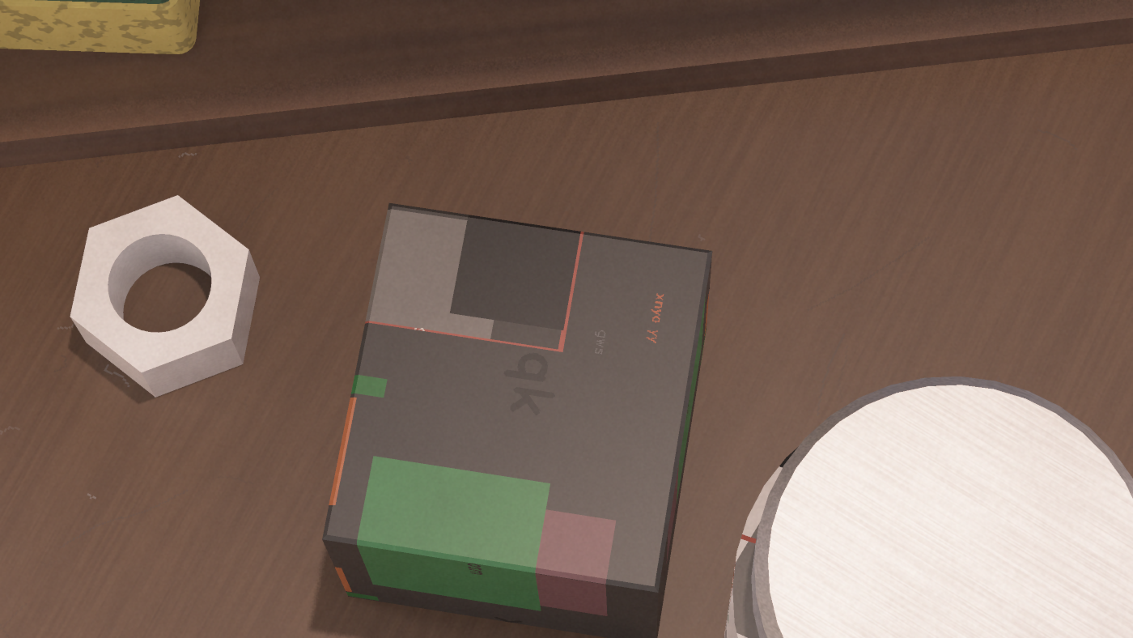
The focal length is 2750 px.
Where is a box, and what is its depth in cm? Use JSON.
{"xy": [519, 423], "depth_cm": 49.4}
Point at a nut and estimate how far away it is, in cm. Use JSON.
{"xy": [144, 251], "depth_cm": 54.7}
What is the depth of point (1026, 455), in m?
0.420
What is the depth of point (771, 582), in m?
0.415
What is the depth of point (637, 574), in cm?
48.5
